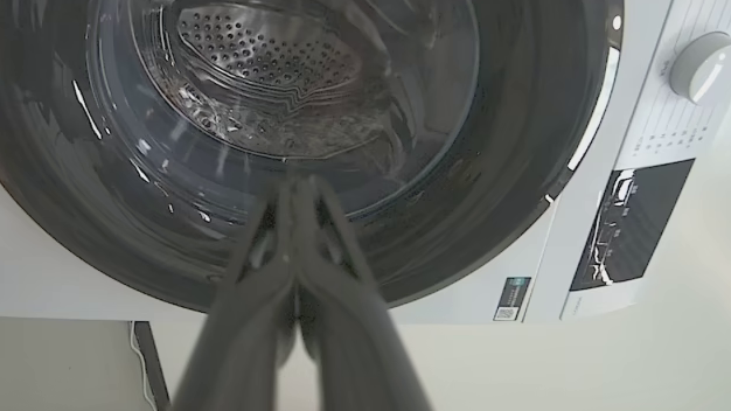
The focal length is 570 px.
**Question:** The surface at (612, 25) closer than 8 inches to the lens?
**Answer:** no

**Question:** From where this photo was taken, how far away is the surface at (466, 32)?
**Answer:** approximately 16.4 inches

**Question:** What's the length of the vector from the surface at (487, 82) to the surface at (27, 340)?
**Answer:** approximately 35.5 inches

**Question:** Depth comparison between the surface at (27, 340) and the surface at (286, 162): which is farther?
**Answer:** the surface at (27, 340)

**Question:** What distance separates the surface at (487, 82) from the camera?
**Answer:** approximately 17.2 inches

